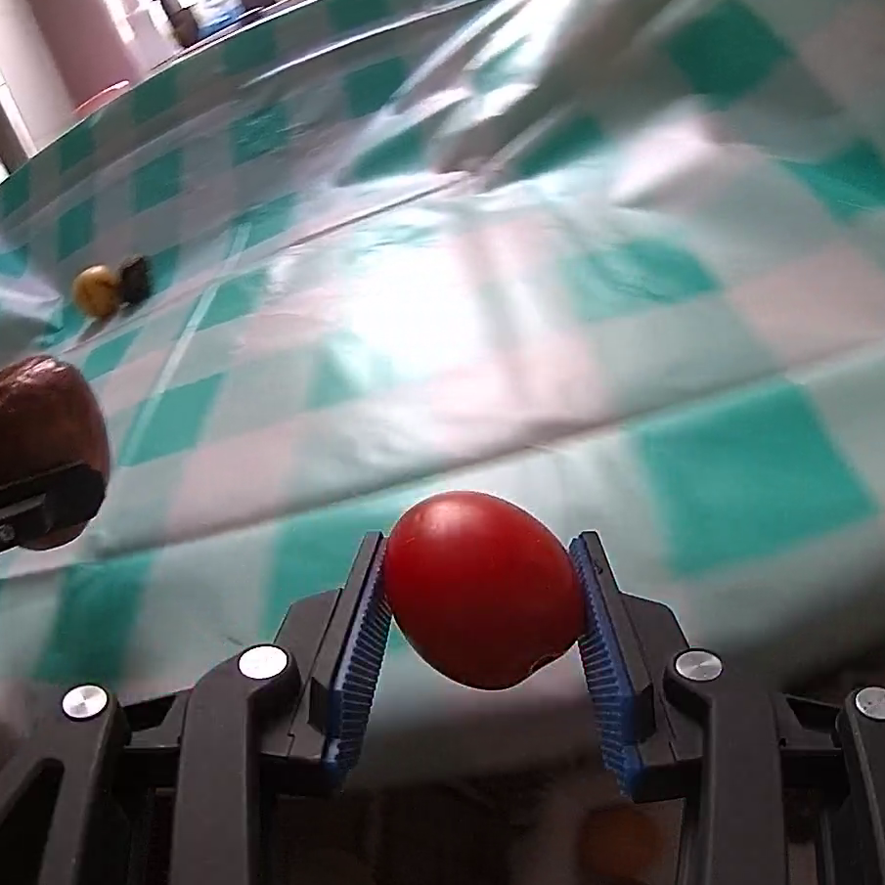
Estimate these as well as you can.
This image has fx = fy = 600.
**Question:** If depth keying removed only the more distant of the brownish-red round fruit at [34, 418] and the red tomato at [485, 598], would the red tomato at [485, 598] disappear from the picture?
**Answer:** No.

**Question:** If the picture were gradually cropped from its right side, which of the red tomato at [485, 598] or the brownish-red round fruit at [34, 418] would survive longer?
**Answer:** The brownish-red round fruit.

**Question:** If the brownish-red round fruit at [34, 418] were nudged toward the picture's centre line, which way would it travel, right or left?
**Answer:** Right.

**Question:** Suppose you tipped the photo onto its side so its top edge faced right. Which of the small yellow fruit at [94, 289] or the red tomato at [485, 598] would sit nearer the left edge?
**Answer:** The red tomato.

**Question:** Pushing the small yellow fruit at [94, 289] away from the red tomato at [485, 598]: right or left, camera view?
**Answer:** Left.

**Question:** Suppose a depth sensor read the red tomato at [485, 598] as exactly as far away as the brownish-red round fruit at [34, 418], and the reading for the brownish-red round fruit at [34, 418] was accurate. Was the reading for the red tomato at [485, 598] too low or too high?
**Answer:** Too high.

